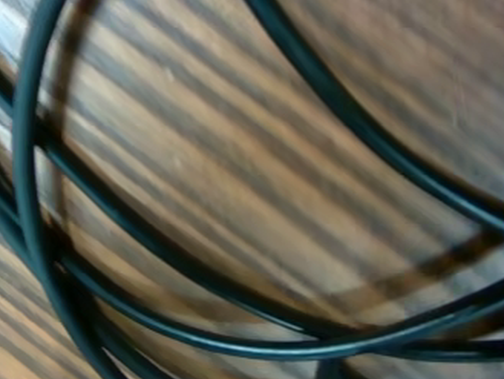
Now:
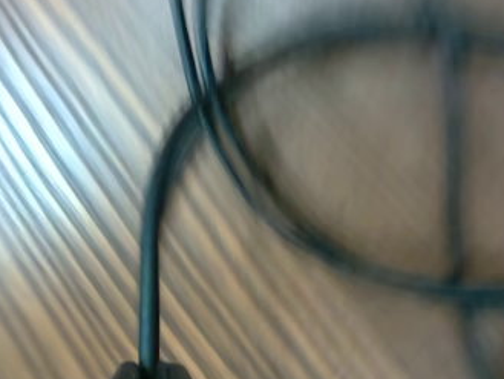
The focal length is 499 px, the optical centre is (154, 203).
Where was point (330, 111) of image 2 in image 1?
out of view
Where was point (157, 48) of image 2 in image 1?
out of view
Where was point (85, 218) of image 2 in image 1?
out of view
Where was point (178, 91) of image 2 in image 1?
out of view
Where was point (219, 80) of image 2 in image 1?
out of view
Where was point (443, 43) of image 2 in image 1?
out of view
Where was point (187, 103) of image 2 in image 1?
out of view
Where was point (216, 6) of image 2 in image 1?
out of view
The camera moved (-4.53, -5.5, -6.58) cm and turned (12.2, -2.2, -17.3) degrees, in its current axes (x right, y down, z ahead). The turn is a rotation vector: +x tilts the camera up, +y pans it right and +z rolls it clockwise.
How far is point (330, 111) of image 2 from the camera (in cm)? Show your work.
Same point in image 1: out of view, so can't triangulate
Estimated depth ~ 14.2 cm
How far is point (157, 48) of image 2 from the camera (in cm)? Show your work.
Same point in image 1: out of view, so can't triangulate
Estimated depth ~ 16.1 cm
